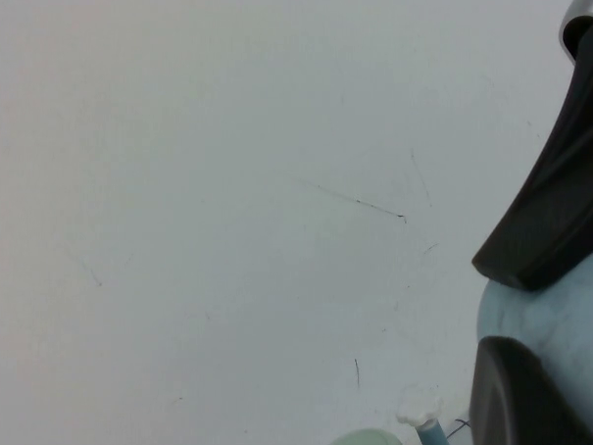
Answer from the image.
Query: What's the depth to the point at (499, 125)?
(A) 85.4 cm
(B) 42.0 cm
(C) 20.6 cm
(D) 173.7 cm
Result: B
Query: Would you say the point at (273, 269) lies more than 20 cm from where the camera is?
(A) Yes
(B) No
Result: A
Query: Tell me how far into the scene the point at (229, 428) sits, measured from the camera.
(A) 24.2 cm
(B) 42.0 cm
Result: B
Query: Tell me the distance from the camera to the point at (326, 206).
(A) 41.0 cm
(B) 14.5 cm
(C) 24.4 cm
Result: A
Query: I'd like the distance from the camera to the point at (77, 435).
(A) 78.3 cm
(B) 37.5 cm
(C) 18.0 cm
(D) 8.6 cm
Result: B
Query: Can you tell how far the point at (47, 5) is from the camera?
(A) 89.7 cm
(B) 144.1 cm
(C) 55.9 cm
(D) 34.8 cm
Result: D
Query: How far does the camera sit from the point at (465, 197)?
(A) 42.7 cm
(B) 27.0 cm
Result: A
